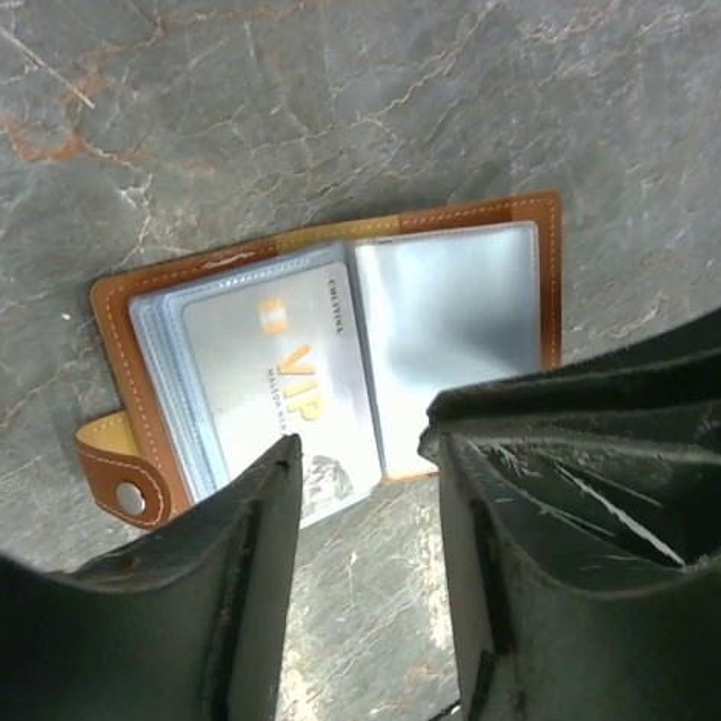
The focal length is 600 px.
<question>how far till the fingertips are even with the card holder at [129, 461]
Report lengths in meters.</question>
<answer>0.007 m.</answer>
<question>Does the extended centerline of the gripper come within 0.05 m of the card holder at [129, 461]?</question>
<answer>No.</answer>
